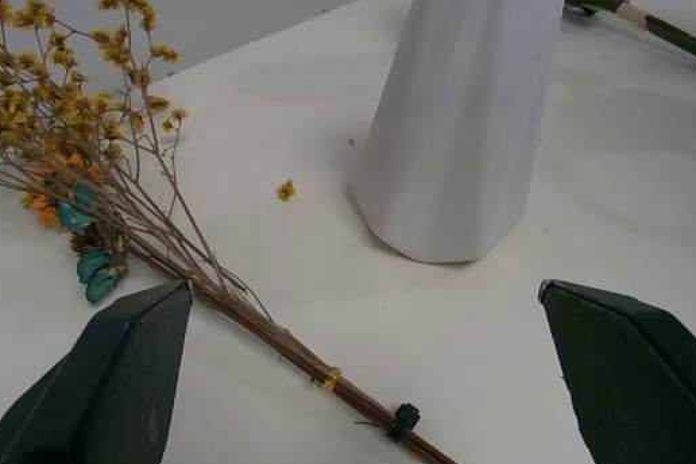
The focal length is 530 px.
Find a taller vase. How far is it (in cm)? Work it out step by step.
Position in the image: (441, 177)
Edge pixels: (389, 78), (543, 106)
Apparent size = √((543 - 389)² + (106 - 78)²) = 157 px
Physical size ≈ 6.1 cm
Depth = focal length · physical size / apparent size = 530 · 6.1 / 157 = 20.6 cm
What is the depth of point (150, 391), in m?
0.079
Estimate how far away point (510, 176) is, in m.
0.222
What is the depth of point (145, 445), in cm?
7.7
